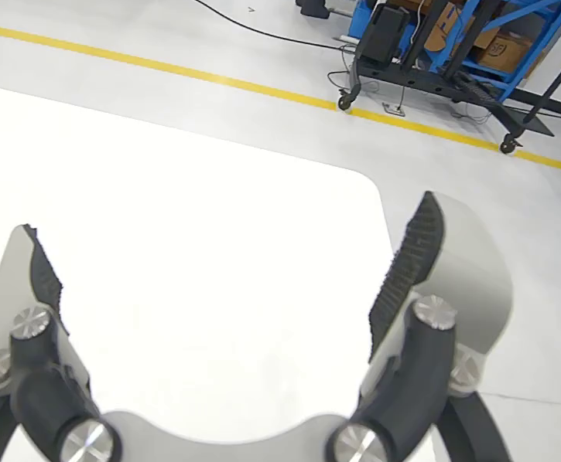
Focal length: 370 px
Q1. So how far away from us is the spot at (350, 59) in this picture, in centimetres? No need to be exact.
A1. 259 centimetres

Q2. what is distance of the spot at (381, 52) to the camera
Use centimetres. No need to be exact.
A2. 205 centimetres

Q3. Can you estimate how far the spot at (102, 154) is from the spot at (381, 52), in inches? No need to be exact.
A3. 81 inches

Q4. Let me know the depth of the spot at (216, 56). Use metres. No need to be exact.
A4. 2.12 metres

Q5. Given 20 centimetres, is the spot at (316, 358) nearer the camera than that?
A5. Nope

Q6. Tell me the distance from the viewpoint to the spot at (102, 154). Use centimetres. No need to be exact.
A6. 36 centimetres

